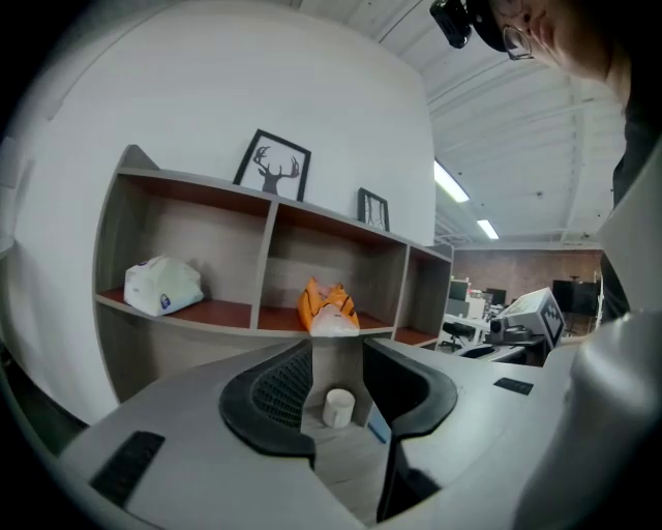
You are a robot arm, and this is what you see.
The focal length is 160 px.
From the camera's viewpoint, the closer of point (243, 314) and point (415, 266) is point (243, 314).
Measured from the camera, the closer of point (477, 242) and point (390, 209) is point (390, 209).
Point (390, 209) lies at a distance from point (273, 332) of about 49.8 centimetres.
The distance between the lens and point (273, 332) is 23.2 centimetres.
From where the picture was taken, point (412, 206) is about 55.7 centimetres away.
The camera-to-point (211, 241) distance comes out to 29.0 centimetres.
